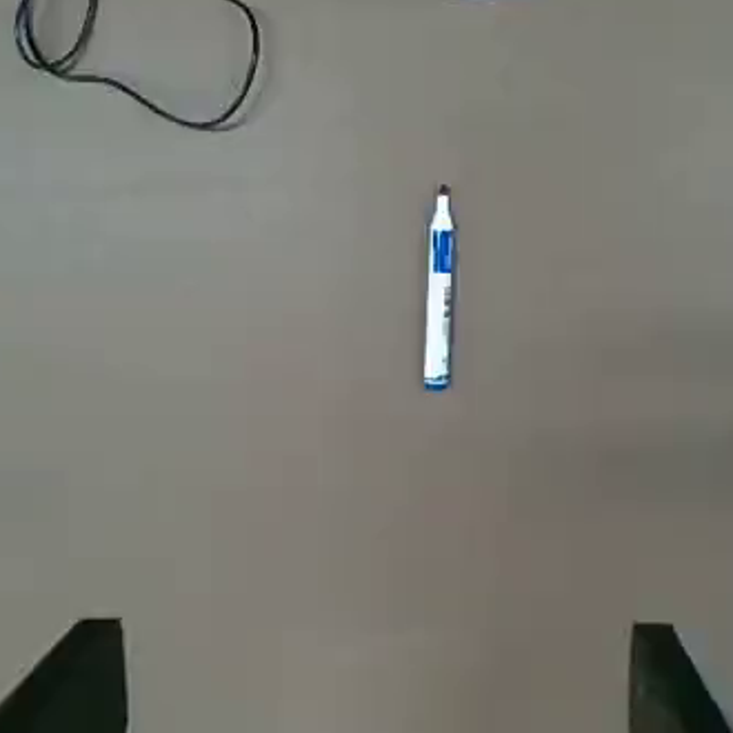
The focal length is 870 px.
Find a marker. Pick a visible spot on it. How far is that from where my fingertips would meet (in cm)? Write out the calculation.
Where the fingertips would meet: at (382, 636), depth ≈ 15.6 cm
Marker: at (440, 227), depth ≈ 57.8 cm
Ahead = object depth - fingertip depth = 57.8 - 15.6 = 42.2 cm
Right of the fingertips ≈ 1.7 cm
Down from the fingertips ≈ -13.7 cm
Total distance = sqrt(ahead^2 + right^2 + down^2) = sqrt(42.2^2 + 1.7^2 + (-13.7)^2) = 44.4 cm
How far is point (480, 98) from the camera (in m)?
0.572
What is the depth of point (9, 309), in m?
0.598
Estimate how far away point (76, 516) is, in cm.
61.4
